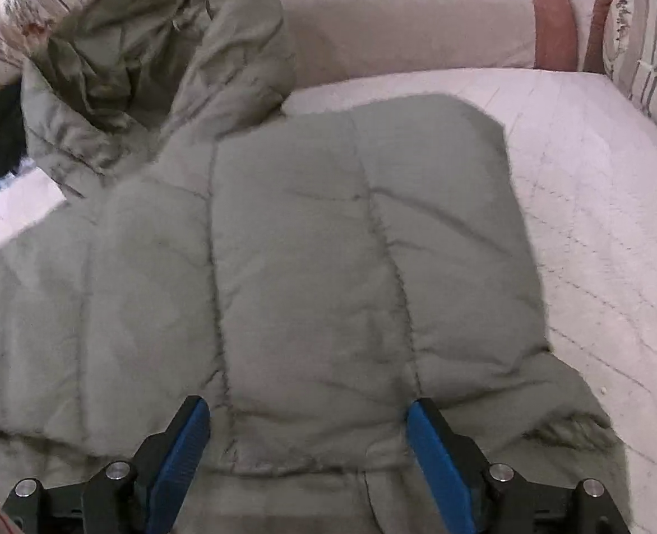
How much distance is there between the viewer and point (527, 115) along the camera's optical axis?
278mm

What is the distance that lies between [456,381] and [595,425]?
7.4 cm

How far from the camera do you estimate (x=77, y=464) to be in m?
0.129

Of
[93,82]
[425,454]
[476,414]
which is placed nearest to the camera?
[425,454]

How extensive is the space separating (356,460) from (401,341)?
48mm

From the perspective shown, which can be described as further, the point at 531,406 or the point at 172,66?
the point at 172,66

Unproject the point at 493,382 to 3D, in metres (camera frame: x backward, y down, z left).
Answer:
(-0.110, 0.040, -0.061)

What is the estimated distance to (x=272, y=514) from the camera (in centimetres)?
10.7

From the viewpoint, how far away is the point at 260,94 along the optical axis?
0.805ft

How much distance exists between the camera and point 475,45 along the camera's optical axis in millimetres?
345

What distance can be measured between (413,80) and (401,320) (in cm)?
33.4

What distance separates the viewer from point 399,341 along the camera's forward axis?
0.391 ft

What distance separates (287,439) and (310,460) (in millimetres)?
12

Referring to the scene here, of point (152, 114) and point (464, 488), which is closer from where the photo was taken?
point (464, 488)

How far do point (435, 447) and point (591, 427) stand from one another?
8.6 cm

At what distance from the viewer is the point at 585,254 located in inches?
7.19

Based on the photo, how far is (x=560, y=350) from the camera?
0.156 meters

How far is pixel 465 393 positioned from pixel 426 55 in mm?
404

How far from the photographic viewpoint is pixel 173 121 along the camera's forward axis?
241 millimetres

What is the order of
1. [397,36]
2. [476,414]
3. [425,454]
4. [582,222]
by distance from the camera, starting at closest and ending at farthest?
[425,454] < [476,414] < [582,222] < [397,36]

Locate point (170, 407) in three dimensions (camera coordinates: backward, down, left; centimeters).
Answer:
(-13.0, 6.0, 6.9)

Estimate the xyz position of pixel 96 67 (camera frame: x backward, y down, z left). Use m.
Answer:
(-0.248, -0.214, 0.227)

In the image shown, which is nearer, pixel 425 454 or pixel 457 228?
pixel 425 454
